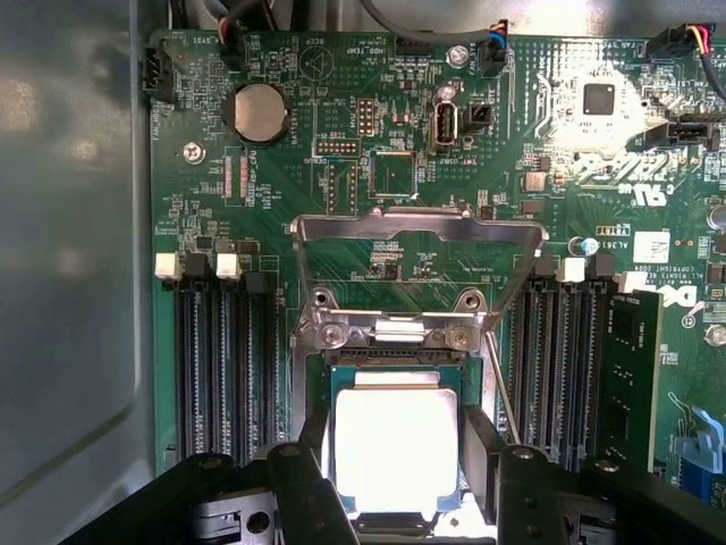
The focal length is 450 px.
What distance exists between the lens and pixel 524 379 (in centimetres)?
16.6

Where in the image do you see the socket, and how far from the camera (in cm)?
(387,361), 15.6 cm

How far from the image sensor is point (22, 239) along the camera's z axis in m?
0.106

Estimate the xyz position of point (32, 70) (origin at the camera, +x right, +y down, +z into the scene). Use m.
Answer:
(-0.081, -0.050, 0.108)

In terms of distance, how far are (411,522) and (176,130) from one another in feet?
0.536

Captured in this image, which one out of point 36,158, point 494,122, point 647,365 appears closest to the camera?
point 36,158

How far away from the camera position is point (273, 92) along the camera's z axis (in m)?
0.157

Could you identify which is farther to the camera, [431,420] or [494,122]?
[494,122]

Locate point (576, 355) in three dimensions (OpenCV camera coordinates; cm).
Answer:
(7.9, 2.9, 16.4)

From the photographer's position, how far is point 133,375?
6.32 inches

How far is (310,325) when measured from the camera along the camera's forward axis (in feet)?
0.537

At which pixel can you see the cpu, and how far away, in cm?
(396, 430), 13.9 cm

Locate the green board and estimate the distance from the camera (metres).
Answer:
(340, 91), 0.162 metres

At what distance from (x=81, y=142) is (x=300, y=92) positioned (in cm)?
7.4

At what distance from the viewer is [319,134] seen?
163mm

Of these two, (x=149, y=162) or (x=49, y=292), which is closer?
(x=49, y=292)

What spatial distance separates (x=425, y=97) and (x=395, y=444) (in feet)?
0.395

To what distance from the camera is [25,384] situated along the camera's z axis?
10.8 centimetres

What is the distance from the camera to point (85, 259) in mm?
132

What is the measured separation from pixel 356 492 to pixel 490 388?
6.2 centimetres

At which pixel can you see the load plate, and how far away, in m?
(419, 224), 0.102 m
